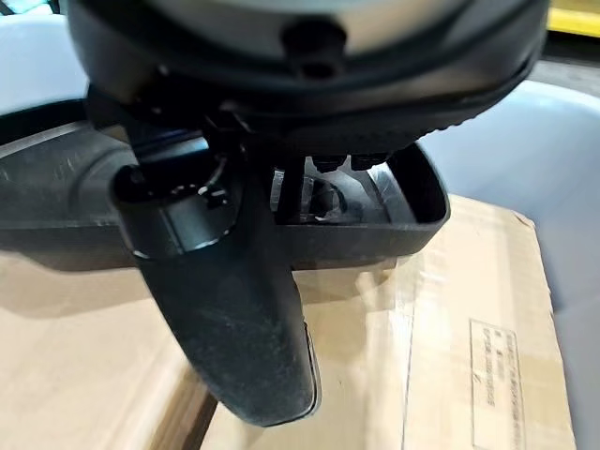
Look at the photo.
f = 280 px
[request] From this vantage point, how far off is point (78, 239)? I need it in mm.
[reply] 132 mm
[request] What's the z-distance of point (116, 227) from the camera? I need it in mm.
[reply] 130 mm
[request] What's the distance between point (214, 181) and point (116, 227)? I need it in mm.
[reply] 104 mm
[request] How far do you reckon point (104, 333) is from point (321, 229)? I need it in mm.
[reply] 125 mm
